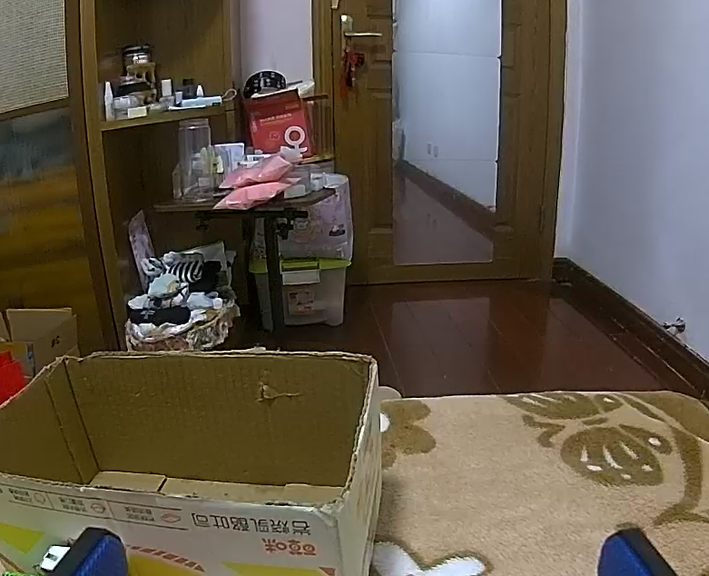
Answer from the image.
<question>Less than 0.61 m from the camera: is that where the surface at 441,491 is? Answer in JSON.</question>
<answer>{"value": true}</answer>
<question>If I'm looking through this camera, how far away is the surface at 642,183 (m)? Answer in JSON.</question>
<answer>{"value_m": 1.60}</answer>
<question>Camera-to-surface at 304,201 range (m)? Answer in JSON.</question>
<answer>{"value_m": 1.24}</answer>
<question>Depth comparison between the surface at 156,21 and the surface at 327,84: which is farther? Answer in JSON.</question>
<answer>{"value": "surface at 327,84"}</answer>
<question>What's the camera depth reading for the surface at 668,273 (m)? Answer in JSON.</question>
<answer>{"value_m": 1.48}</answer>
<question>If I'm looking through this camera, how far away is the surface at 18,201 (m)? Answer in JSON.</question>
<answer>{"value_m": 1.34}</answer>
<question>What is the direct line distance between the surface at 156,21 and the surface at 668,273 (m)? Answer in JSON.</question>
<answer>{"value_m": 1.64}</answer>
